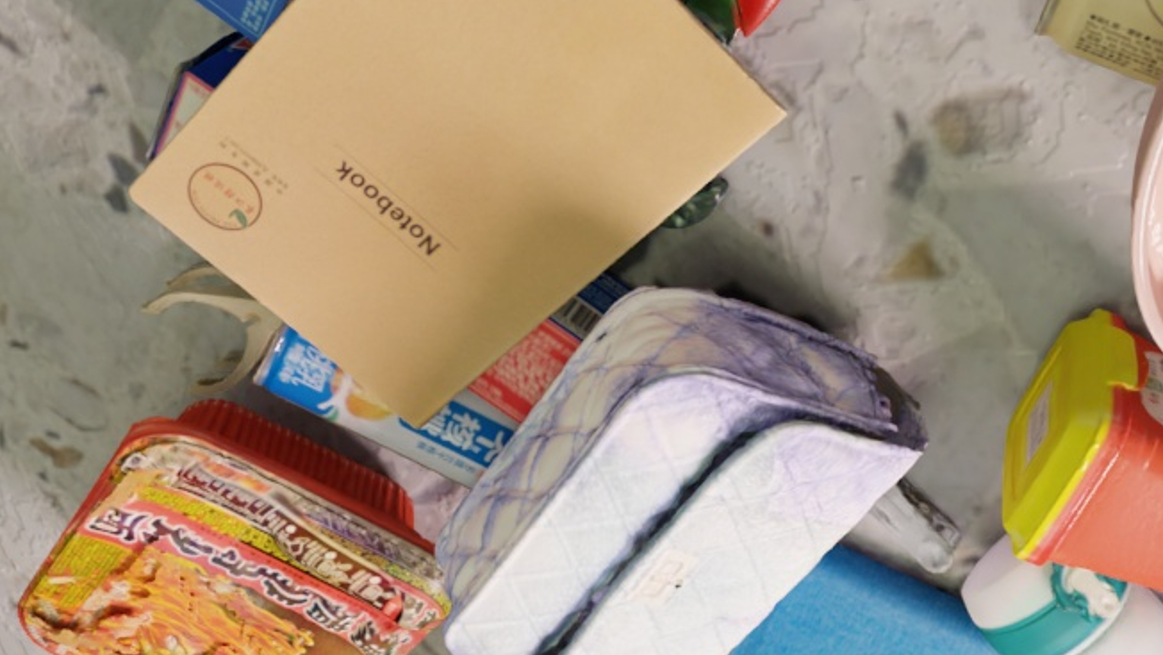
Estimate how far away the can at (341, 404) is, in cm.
70.4
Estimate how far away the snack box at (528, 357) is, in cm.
67.3
